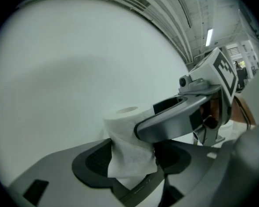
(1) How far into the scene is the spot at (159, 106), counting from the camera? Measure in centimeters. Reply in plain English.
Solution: In this image, the depth of the spot at (159, 106) is roughly 14.3 centimeters.
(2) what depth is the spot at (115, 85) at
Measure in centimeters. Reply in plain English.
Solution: The distance from the camera to the spot at (115, 85) is 17.3 centimeters.
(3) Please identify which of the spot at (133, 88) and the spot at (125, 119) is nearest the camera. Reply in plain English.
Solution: Of the spot at (133, 88) and the spot at (125, 119), the shallower in depth is the spot at (125, 119).
